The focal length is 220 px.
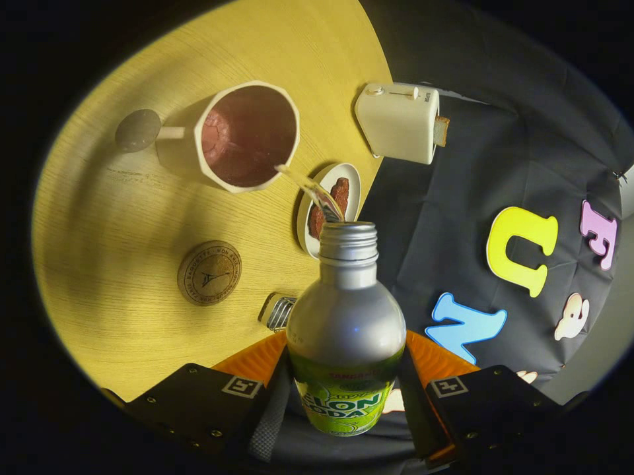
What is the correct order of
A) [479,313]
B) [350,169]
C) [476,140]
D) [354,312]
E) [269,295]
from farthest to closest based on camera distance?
[476,140]
[479,313]
[350,169]
[269,295]
[354,312]

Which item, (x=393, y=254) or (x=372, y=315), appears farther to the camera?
(x=393, y=254)

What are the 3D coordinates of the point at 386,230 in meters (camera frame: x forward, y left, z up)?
(0.661, -0.220, 0.026)

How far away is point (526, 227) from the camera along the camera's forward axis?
1.581ft

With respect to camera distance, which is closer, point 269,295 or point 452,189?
point 269,295

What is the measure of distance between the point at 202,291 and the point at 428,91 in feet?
1.763

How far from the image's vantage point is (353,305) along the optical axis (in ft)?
0.301

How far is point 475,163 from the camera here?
22.85 inches

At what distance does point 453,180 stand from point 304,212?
57.4cm

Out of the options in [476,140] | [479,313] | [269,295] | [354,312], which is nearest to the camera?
[354,312]

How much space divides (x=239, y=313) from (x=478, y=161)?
0.875 m

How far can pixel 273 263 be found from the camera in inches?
13.63

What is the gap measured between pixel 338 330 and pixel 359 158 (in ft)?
1.561

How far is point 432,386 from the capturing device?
58 mm

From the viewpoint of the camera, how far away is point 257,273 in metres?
0.322

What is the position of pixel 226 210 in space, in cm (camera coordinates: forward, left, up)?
(23.8, 10.7, 3.6)

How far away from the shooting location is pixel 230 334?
0.297 meters

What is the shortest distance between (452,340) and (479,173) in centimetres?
66.9

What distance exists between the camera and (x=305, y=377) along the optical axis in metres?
0.096

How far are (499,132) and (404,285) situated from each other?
0.828 metres

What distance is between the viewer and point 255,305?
1.106 feet

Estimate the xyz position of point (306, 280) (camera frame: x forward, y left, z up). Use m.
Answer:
(0.461, 0.024, -0.107)

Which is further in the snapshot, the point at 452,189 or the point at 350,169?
the point at 452,189
